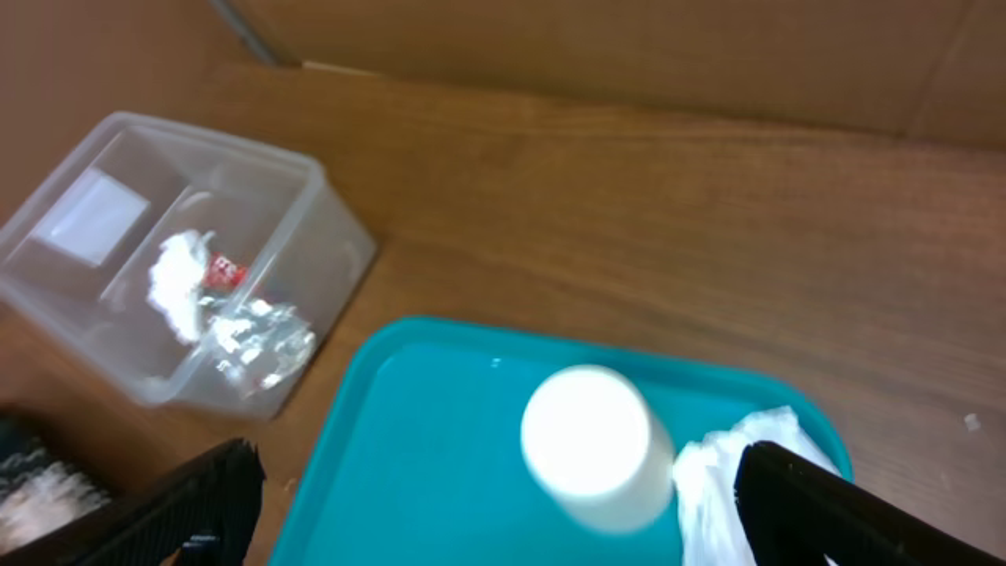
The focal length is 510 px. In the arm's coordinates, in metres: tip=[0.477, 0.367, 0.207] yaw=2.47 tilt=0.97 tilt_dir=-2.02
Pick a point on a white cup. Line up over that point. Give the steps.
White cup: pixel (594, 441)
Going straight down, the gripper lands at: (612, 527)
Error right in the image ≈ 0.002 m
Error up in the image ≈ 0.030 m
Image right, in the arm's axes = (cos(yaw), sin(yaw)) = (cos(2.47), sin(2.47)) = (-0.783, 0.622)
Image up, in the arm's axes = (-sin(yaw), cos(yaw)) = (-0.622, -0.783)
Move = error right × image right + error up × image up = 0.002 × (-0.783, 0.622) + 0.030 × (-0.622, -0.783) = (-0.020, -0.022) m
Target = tip + move = (0.477, 0.367) + (-0.020, -0.022) = (0.457, 0.345) m
Length of the move = √((-0.020)² + (-0.022)²) = 0.030 m
Lined up to begin with (within 0.02 m)? 0.030 ≥ 0.02, so no
